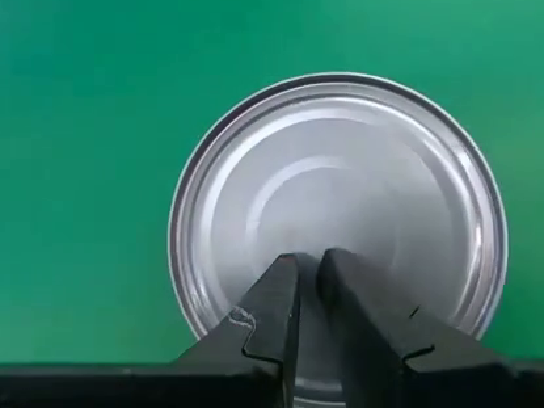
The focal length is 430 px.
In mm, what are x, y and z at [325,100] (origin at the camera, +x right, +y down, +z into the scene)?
(14, -27, 111)

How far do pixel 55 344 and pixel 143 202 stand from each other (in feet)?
0.165

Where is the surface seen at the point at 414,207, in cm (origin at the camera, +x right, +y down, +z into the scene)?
(3.6, 0.1, 10.6)

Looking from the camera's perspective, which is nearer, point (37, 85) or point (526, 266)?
point (526, 266)

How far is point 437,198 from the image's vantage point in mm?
105

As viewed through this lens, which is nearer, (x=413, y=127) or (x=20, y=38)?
(x=413, y=127)

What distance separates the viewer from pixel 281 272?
3.62 inches

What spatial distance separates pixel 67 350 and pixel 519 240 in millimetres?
130

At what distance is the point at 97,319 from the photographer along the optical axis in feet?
0.402

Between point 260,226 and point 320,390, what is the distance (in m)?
0.043

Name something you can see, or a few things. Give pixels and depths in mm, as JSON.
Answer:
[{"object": "silver-topped tin", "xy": [340, 219], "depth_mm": 109}]

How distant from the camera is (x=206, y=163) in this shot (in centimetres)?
11.6

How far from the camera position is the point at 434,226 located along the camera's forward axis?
10.5cm

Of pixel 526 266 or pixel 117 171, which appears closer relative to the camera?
pixel 526 266

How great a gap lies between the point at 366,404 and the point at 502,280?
0.052m

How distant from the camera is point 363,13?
0.122 metres

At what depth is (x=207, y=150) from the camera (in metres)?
0.116

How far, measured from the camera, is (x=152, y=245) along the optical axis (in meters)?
0.119
